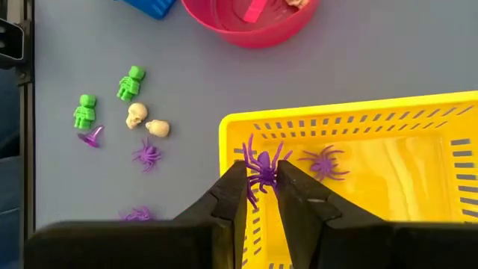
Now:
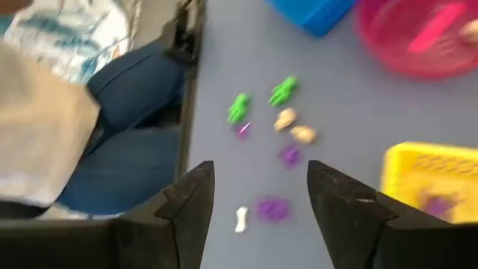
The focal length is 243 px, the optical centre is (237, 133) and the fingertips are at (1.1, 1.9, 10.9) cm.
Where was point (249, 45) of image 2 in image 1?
[89, 37]
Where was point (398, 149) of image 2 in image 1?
[225, 121]
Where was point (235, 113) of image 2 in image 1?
[82, 116]
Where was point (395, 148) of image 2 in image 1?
[222, 121]
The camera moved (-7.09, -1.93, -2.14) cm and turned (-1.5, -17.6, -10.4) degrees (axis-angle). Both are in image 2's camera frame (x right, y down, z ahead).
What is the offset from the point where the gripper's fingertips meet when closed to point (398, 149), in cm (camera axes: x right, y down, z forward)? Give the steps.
Same point in image 1: (225, 121)
Lens distortion: small
Without the rotation = (225, 121) rotated by (1.5, 17.6, 10.4) degrees = (304, 119)
Parallax in x = 304 - 398 = -94 px
Pixels from centre = 304 - 237 = 67 px
Depth = (focal length * move right - pixels from centre * move ahead) / parallax = (243 * (-7.09) - 67 * (-2.14)) / (-94) = (-1722.87 - (-143.38)) / (-94) = -1579.49 / (-94) = 16.8 cm
Right of the camera ≈ 11.3 cm
Down from the camera ≈ 1.1 cm
Offset = (right, down, depth) - fingertips = (11.3, 1.1, 16.8) - (1.1, 1.9, 10.9) = (10.2, -0.8, 5.9) cm
If I closed now, would that point be between the fingertips? no
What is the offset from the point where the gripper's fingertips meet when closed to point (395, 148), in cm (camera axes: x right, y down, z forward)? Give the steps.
Same point in image 1: (222, 121)
Lens distortion: small
Without the rotation = (222, 121) rotated by (1.5, 17.6, 10.4) degrees = (301, 118)
Parallax in x = 301 - 395 = -94 px
Pixels from centre = 301 - 237 = 64 px
Depth = (focal length * move right - pixels from centre * move ahead) / parallax = (243 * (-7.09) - 64 * (-2.14)) / (-94) = (-1722.87 - (-136.96)) / (-94) = -1585.91 / (-94) = 16.9 cm
Right of the camera ≈ 11.2 cm
Down from the camera ≈ 1.0 cm
Offset = (right, down, depth) - fingertips = (11.2, 1.0, 16.9) - (1.1, 1.9, 10.9) = (10.1, -0.9, 6.0) cm
If I closed now, would that point be between the fingertips? no
